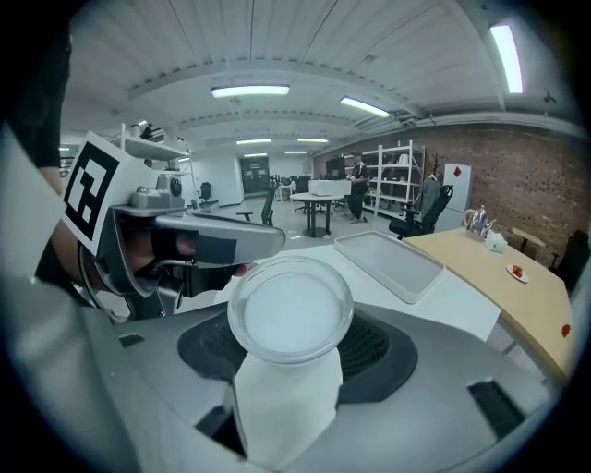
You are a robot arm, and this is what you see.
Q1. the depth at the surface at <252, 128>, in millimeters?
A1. The camera is 3857 millimeters from the surface at <252, 128>.

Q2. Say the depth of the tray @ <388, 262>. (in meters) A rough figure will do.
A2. I'd estimate 0.44 meters.

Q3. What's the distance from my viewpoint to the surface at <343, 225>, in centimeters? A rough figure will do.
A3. Roughly 305 centimeters.

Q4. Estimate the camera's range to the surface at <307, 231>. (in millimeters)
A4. Roughly 2797 millimeters.

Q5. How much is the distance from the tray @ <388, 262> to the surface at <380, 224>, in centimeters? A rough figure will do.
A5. About 316 centimeters apart.

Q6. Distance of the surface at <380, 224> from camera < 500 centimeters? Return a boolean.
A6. True

